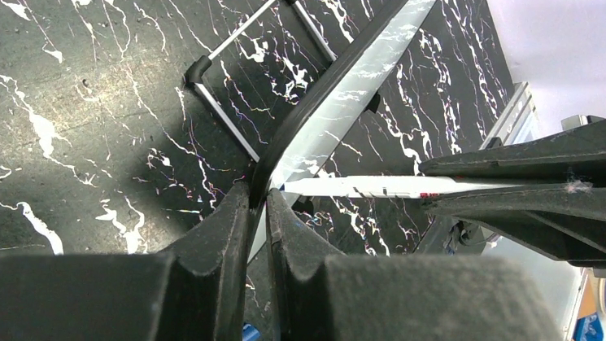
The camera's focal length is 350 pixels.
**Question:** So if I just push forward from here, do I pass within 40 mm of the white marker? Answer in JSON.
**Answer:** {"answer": false}

